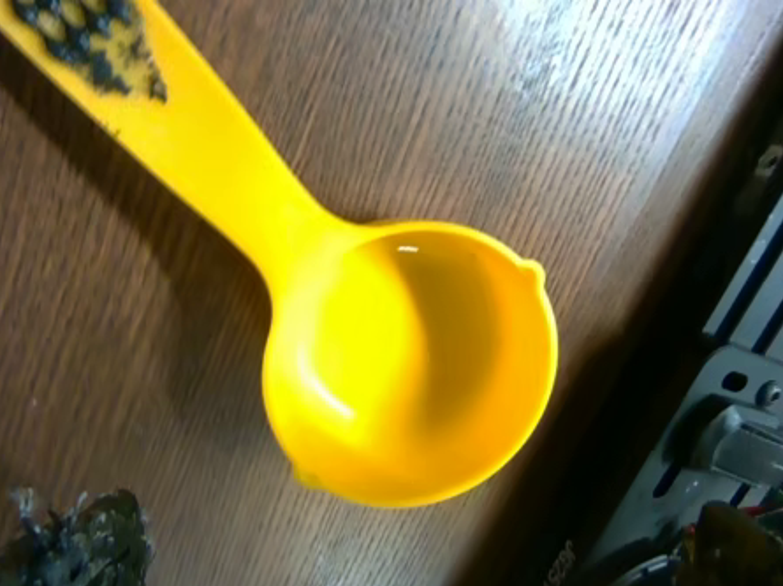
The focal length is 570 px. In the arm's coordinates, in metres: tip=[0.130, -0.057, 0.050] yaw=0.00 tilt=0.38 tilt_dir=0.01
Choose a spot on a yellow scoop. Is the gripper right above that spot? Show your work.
Yellow scoop: at (410, 358)
Where the gripper would land: (338, 366)
Gap right in the image ≈ 0.019 m
Gap up in the image ≈ -0.001 m
Image right, in the arm's axes = (cos(yaw), sin(yaw)) = (cos(0.00), sin(0.00)) = (1.000, 0.000)
Image up, in the arm's axes = (-sin(yaw), cos(yaw)) = (0.000, 1.000)
Move = gap right · image right + gap up · image up = 0.019 · (1.000, 0.000) + (-0.001) · (0.000, 1.000) = (0.019, -0.001) m
Target = tip + move = (0.130, -0.057) + (0.019, -0.001) = (0.149, -0.058) m
Length of the move = √(0.019² + (-0.001)²) = 0.019 m
Lined up (within 0.02 m)? 0.019 < 0.02, so yes
